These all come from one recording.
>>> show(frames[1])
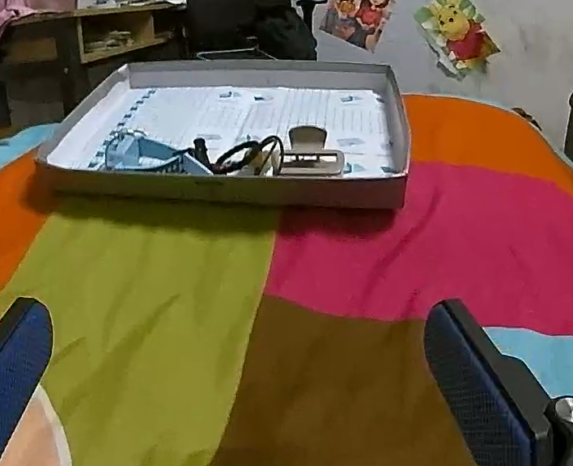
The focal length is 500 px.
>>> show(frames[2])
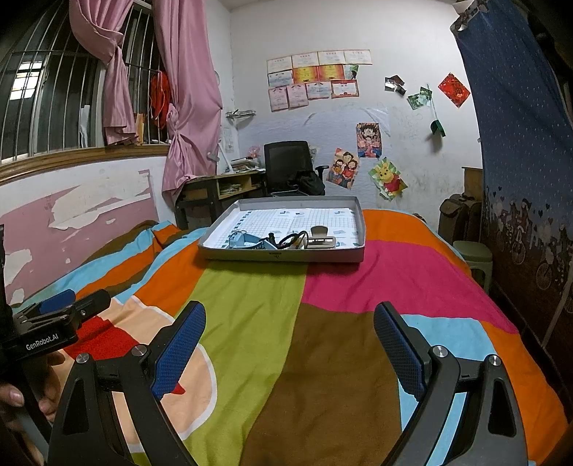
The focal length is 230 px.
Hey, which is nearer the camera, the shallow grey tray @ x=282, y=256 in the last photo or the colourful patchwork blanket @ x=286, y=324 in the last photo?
The colourful patchwork blanket
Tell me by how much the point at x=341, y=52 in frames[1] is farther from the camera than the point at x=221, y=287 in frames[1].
72.1 inches
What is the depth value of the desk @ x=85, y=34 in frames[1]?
50.4 inches
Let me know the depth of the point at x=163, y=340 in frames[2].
2.9 inches
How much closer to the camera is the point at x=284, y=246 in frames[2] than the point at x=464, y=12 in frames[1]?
62.6 inches
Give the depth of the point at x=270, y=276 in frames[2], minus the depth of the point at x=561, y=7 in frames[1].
-59.2 inches
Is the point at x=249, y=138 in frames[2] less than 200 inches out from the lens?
Yes
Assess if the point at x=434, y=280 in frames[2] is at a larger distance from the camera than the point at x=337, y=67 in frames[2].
No
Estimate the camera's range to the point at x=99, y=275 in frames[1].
15.3 inches
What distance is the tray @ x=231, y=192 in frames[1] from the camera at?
16.3 inches
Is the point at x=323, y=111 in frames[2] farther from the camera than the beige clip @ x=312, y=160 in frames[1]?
Yes
